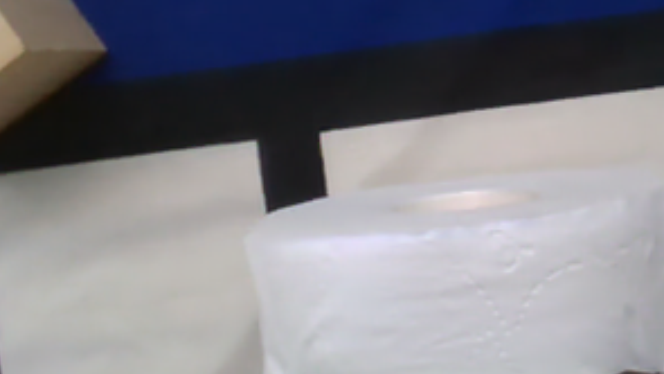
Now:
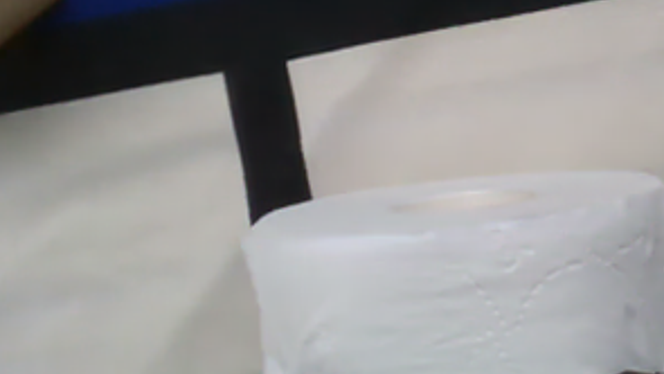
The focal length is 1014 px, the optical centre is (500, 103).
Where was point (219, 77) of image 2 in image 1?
[252, 145]
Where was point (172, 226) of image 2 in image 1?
[198, 289]
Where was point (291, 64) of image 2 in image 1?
[324, 135]
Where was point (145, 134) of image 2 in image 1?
[177, 196]
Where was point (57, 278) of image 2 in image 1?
[84, 332]
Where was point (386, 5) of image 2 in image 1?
[422, 83]
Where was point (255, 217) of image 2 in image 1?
hidden
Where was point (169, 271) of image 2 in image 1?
[193, 333]
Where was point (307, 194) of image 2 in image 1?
hidden
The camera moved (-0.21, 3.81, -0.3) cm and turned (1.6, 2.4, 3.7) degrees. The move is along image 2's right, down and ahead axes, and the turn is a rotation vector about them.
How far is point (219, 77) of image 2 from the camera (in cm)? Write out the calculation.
Match in image 1: (252, 145)
Lens distortion: small
Corrected for the turn = (252, 145) rotated by (-1.6, -2.4, -3.7) degrees = (210, 192)
Parallax in y = 192 − 77 = 115 px
Pixels from centre = 192 − 103 = 89 px
Depth = (focal length × move down − pixels from centre × move ahead) ÷ parallax = (1014 × 3.81 − 89 × (-0.3)) ÷ 115 = (3863.34 − (-26.7)) ÷ 115 = 3890.04 ÷ 115 = 33.8 cm
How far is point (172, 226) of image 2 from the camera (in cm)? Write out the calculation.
Match in image 1: (198, 289)
Lens distortion: small
Corrected for the turn = (198, 289) rotated by (-1.6, -2.4, -3.7) degrees = (163, 342)
Parallax in y = 342 − 226 = 116 px
Pixels from centre = 342 − 103 = 239 px
Depth = (focal length × move down − pixels from centre × move ahead) ÷ parallax = (1014 × 3.81 − 239 × (-0.3)) ÷ 116 = (3863.34 − (-71.7)) ÷ 116 = 3935.04 ÷ 116 = 33.9 cm
